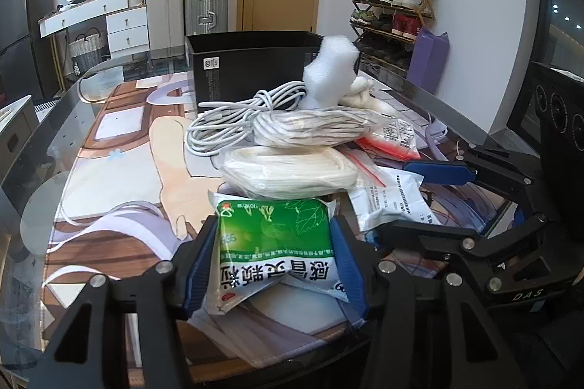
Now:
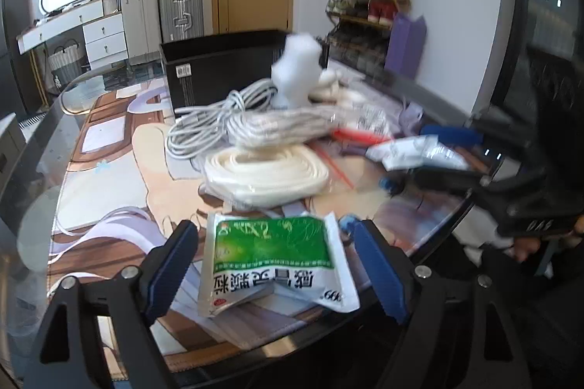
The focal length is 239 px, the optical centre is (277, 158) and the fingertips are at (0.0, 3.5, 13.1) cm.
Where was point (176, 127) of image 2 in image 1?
[198, 122]
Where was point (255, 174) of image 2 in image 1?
[282, 174]
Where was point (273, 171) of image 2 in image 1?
[301, 171]
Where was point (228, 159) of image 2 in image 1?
[254, 156]
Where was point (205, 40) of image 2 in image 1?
[235, 35]
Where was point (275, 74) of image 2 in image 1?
[308, 75]
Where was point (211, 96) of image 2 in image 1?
[237, 93]
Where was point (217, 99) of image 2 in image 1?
[243, 97]
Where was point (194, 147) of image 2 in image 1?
[216, 144]
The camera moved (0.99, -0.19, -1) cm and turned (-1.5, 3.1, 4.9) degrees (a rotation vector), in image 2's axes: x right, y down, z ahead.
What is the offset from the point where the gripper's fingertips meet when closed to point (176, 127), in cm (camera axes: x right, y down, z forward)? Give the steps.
In image 1: (198, 122)
Lens distortion: small
Corrected for the turn = (198, 122) rotated by (1.5, -3.1, -4.9) degrees = (180, 122)
Disparity in y = 122 − 127 = -5 px, too small to triangulate
Depth by eye ≈ 19.2 cm
Right of the camera ≈ -8.7 cm
Down from the camera ≈ -2.7 cm
From the fingertips = (right, down, depth) − fingertips = (-8.7, -2.7, 19.2) − (0.0, 3.5, 13.1) = (-8.7, -6.2, 6.1) cm
Between the fingers? no
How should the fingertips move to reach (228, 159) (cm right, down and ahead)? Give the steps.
In image 1: (254, 156)
Lens distortion: too large to triangulate
Depth by eye ≈ 15.0 cm
Right of the camera = (x − centre x) × depth / focal length = (228 − 277) × 15.0 / 239 = -3.1 cm
Down from the camera = (y − centre y) × depth / focal length = (159 − 158) × 15.0 / 239 = 0.1 cm
From the fingertips = (right, down, depth) − fingertips = (-3.1, 0.1, 15.0) − (0.0, 3.5, 13.1) = (-3.1, -3.4, 1.9) cm
Between the fingers? no
